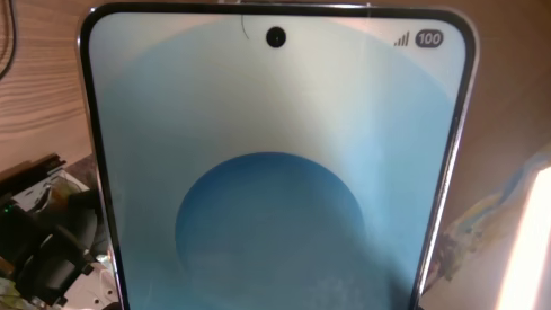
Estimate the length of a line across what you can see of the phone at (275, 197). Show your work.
Actual span ≈ 6.9 cm
Edge pixels: (103, 197), (443, 197)
Span in the image = 443 - 103 = 340 px
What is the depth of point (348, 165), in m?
0.07
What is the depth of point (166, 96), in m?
0.07
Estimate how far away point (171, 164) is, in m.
0.07
